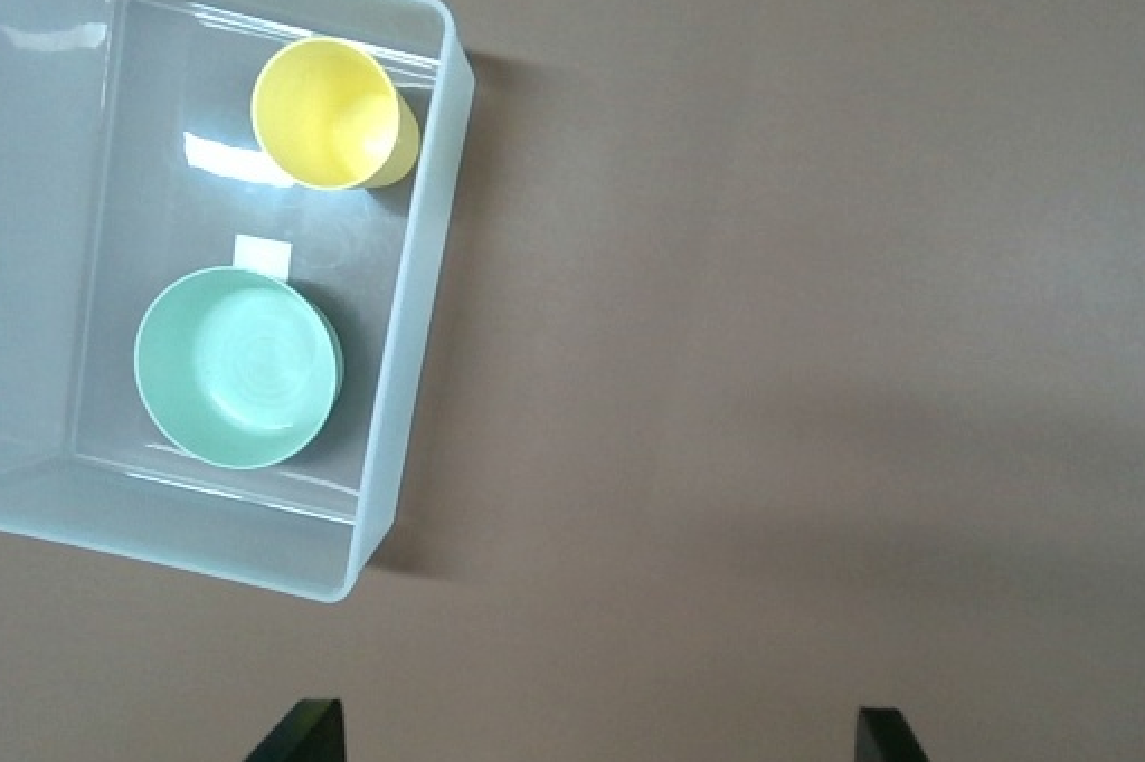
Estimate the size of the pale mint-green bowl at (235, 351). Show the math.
Real size ≈ 11.8 cm
Edge pixels: (197, 454), (274, 281)
Apparent size = √((274 − 197)² + (454 − 281)²) = 189 px
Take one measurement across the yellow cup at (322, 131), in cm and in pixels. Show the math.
Real size ≈ 7.8 cm
Edge pixels: (284, 170), (384, 70)
Apparent size = √((384 − 284)² + (170 − 70)²) = 141 px
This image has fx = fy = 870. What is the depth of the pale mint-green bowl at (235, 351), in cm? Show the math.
Depth = focal length × real size ÷ apparent size = 870 × 11.8 ÷ 189 = 54.3 cm
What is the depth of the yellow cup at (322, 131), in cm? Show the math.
Depth = focal length × real size ÷ apparent size = 870 × 7.8 ÷ 141 = 48.1 cm
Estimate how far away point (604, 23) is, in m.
0.52
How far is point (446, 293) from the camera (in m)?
0.55
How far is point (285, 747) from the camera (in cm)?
13.0
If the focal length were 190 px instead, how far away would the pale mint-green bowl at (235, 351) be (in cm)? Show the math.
Depth = focal length × real size ÷ apparent size = 190 × 11.8 ÷ 189 = 11.9 cm
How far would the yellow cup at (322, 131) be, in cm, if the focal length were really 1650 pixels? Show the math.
Depth = focal length × real size ÷ apparent size = 1650 × 7.8 ÷ 141 = 91.3 cm
